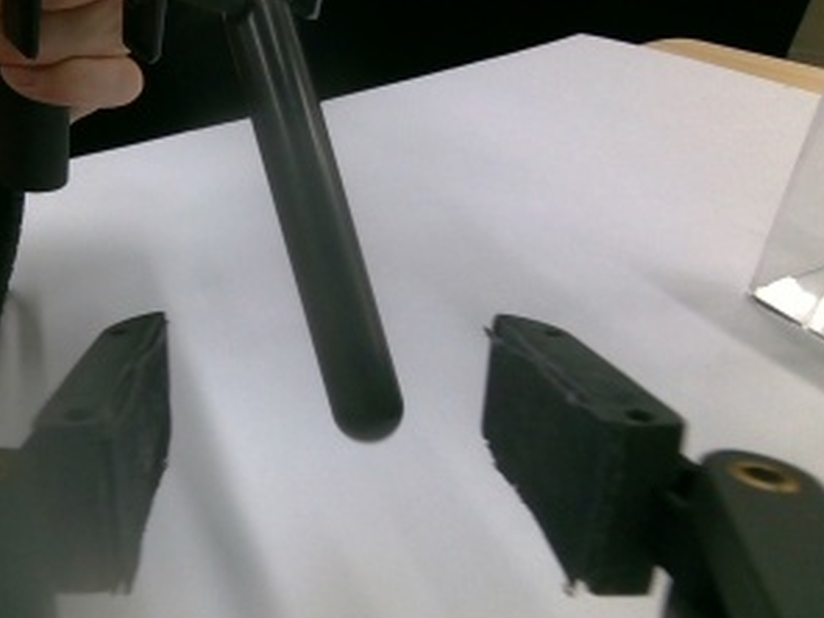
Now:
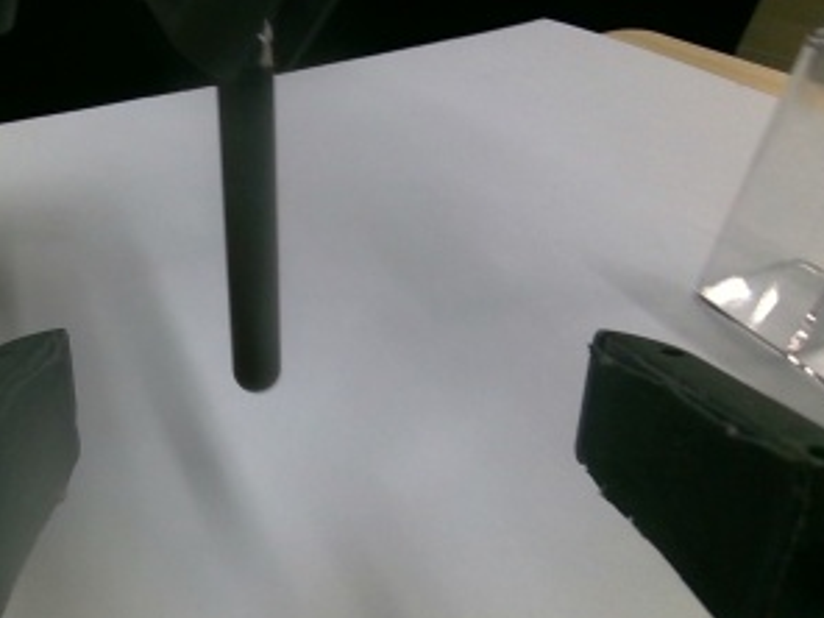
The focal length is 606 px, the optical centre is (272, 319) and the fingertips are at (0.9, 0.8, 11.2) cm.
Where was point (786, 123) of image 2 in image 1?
out of view
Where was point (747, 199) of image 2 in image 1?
[795, 197]
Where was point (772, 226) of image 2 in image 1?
out of view
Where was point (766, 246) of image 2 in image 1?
[821, 244]
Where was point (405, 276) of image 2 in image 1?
[447, 289]
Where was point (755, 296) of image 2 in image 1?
[813, 295]
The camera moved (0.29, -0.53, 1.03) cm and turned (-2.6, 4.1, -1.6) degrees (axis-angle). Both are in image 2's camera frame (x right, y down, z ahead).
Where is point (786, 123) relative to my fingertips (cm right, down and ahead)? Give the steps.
In image 1: out of view, so can't triangulate
Estimated depth: about 19.1 cm
Right of the camera: about 16.4 cm
Down from the camera: about -6.2 cm
Offset = (right, down, depth) - fingertips = (16.4, -6.2, 19.1) - (0.9, 0.8, 11.2) = (15.5, -7.0, 7.9) cm
Between the fingers? no
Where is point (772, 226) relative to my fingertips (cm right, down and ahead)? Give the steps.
In image 1: out of view, so can't triangulate
Estimated depth: about 20.4 cm
Right of the camera: about 17.0 cm
Down from the camera: about -3.2 cm
Offset = (right, down, depth) - fingertips = (17.0, -3.2, 20.4) - (0.9, 0.8, 11.2) = (16.1, -4.0, 9.2) cm
Between the fingers? no
